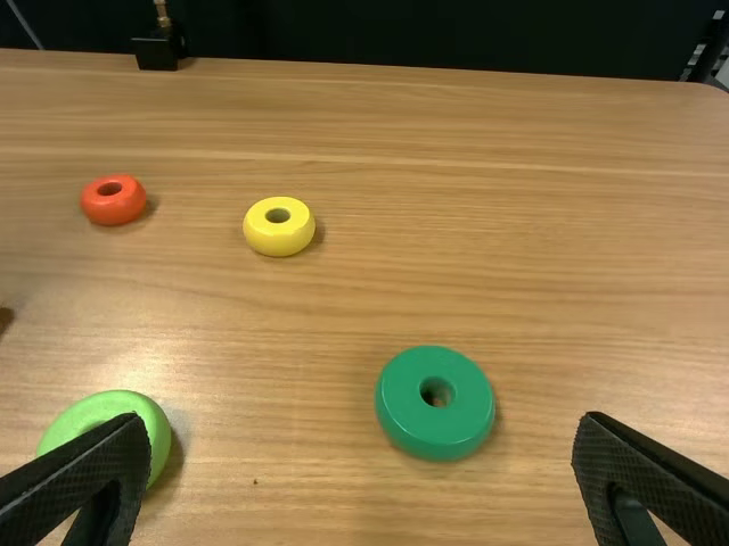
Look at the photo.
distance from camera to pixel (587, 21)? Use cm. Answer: 59.0 cm
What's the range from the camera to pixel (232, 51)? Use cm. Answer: 57.0 cm
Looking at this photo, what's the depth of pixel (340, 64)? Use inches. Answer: 21.7 in
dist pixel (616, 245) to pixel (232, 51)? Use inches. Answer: 20.0 in
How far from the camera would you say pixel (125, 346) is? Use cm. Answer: 24.5 cm
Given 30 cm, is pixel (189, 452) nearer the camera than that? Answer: Yes
